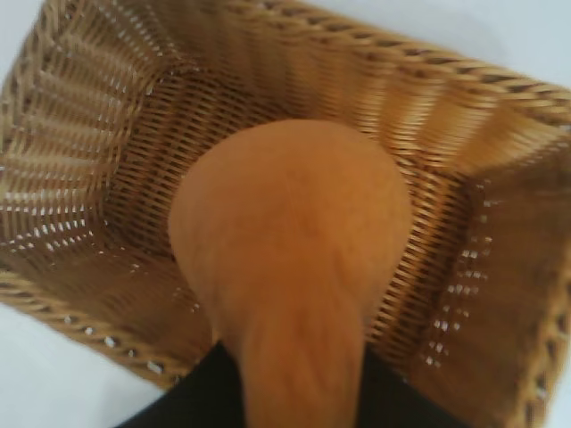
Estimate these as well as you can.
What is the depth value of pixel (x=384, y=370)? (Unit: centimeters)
8.2 cm.
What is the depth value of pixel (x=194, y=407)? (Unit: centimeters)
6.8 cm.
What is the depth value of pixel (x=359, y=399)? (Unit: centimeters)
7.1 cm.
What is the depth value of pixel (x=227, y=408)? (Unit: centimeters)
6.8 cm.
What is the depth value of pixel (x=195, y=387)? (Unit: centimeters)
7.4 cm.
